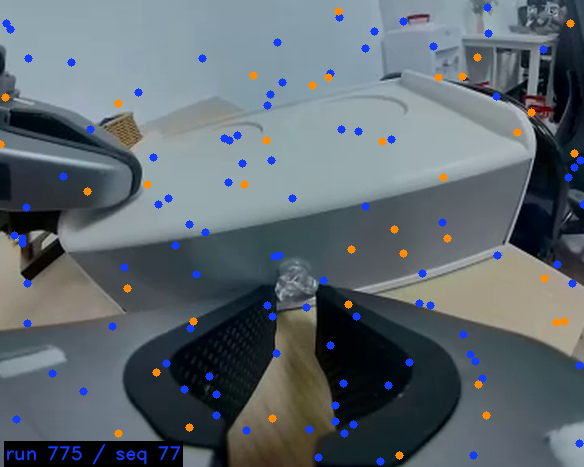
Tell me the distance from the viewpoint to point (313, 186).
Along the camera's viewing axis, point (313, 186) is 0.100 m out.
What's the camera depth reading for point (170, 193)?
From the lens, point (170, 193) is about 0.129 m away.
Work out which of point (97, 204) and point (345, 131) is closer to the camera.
In the depth comparison of point (97, 204) and point (345, 131), the closer one is point (97, 204).
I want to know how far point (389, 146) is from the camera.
In this image, the depth of point (389, 146) is roughly 0.108 m.
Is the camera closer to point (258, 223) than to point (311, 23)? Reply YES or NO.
YES
